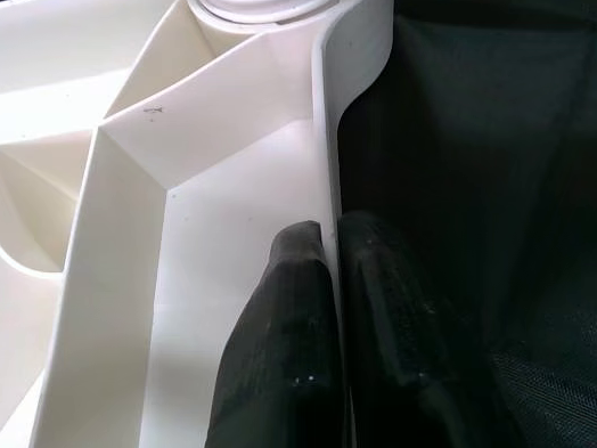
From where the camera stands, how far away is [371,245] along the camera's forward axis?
0.075 metres

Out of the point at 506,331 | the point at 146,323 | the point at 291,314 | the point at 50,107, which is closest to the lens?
the point at 291,314

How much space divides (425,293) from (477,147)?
0.267 feet

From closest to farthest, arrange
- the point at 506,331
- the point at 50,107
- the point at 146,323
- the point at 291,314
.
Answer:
the point at 291,314, the point at 506,331, the point at 146,323, the point at 50,107

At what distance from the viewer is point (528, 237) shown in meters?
0.118

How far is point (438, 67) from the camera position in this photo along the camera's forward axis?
14.8cm

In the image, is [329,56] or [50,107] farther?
[50,107]

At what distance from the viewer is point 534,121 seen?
0.432 feet

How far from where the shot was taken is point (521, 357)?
0.341ft

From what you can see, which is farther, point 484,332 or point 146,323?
point 146,323

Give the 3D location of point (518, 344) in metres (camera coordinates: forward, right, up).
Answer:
(0.105, 0.049, -0.027)

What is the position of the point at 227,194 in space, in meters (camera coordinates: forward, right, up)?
(0.149, -0.023, 0.010)

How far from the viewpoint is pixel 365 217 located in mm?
85

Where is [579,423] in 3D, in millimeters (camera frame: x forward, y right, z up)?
(96, 57, -41)

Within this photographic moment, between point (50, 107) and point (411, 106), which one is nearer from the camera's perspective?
point (411, 106)

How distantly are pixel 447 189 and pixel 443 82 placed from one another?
0.128 feet

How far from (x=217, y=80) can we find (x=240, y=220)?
4.2 centimetres

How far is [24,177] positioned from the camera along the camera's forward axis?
0.152m

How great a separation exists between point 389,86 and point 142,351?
110 mm

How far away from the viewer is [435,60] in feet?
0.490

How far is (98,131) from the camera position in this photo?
0.134m

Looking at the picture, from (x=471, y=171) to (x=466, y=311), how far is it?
0.040 m

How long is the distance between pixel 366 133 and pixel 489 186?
0.039 m
